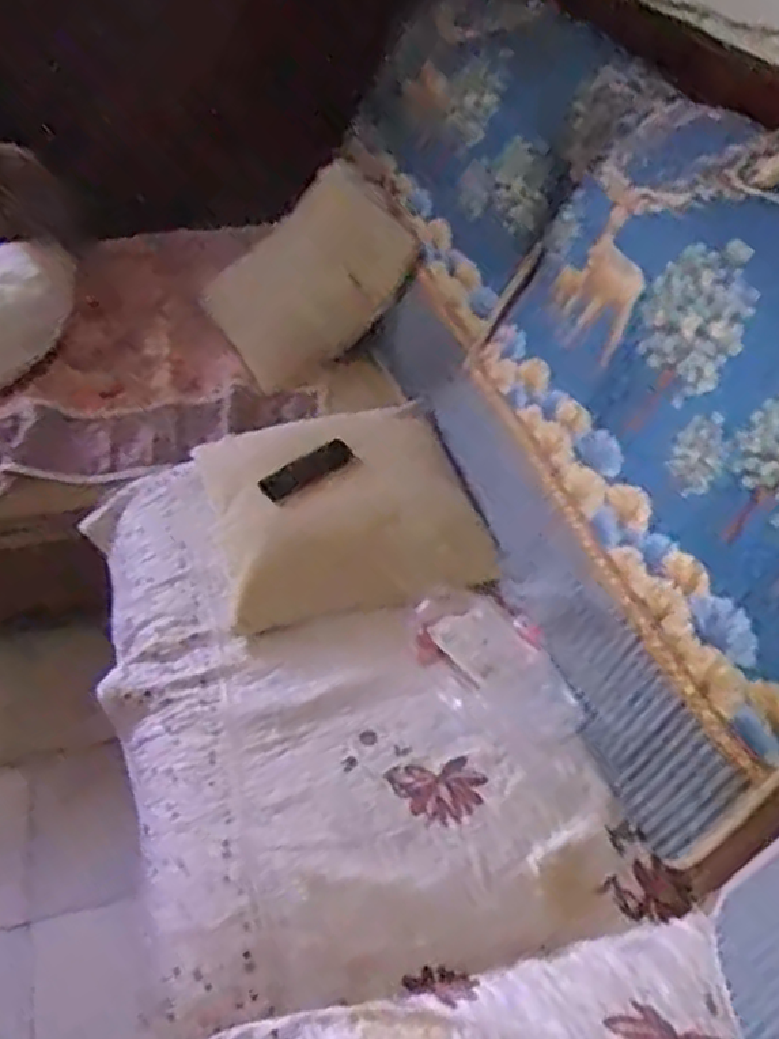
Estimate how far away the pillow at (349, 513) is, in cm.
136.2
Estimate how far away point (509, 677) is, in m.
1.17
